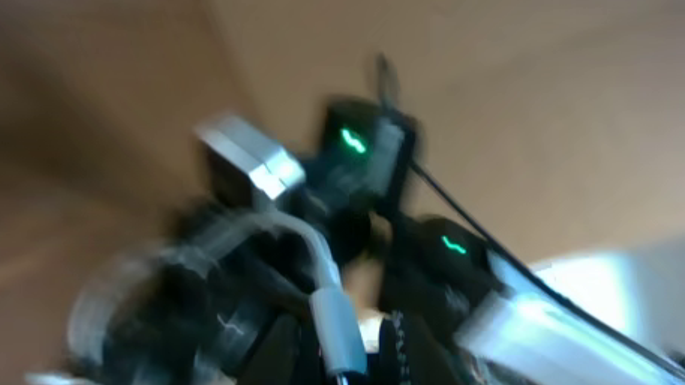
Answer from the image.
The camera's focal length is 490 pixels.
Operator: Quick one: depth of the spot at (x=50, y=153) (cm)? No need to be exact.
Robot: That's 44 centimeters.
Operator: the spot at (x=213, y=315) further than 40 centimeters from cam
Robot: nope
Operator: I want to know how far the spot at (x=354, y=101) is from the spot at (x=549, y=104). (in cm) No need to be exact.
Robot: I get 63 centimeters.
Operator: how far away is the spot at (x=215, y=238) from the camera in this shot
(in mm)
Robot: Close to 245 millimeters.
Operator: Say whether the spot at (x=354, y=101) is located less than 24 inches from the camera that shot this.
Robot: yep
